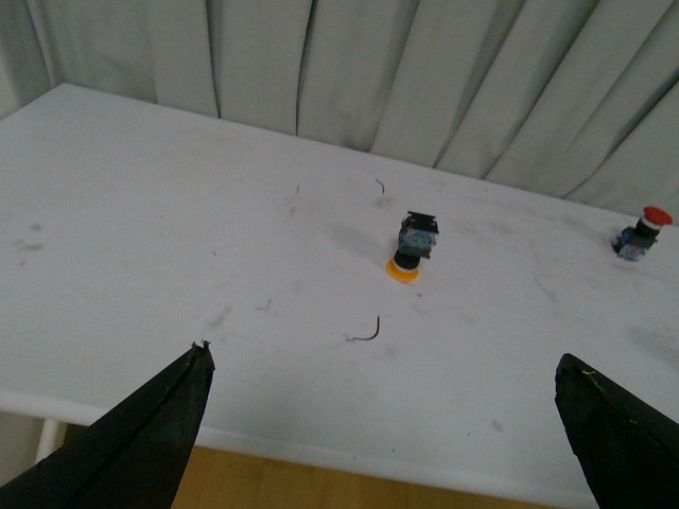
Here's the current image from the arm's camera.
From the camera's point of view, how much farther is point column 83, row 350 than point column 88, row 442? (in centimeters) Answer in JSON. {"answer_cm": 27.9}
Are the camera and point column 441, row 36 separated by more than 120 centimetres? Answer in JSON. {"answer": false}
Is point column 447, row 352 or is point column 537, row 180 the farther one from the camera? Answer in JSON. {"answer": "point column 537, row 180"}
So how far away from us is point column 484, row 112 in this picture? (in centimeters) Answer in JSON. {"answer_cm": 59.5}
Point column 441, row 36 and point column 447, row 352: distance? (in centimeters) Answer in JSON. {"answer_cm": 38.4}
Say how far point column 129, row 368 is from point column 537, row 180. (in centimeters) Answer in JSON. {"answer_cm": 63.0}
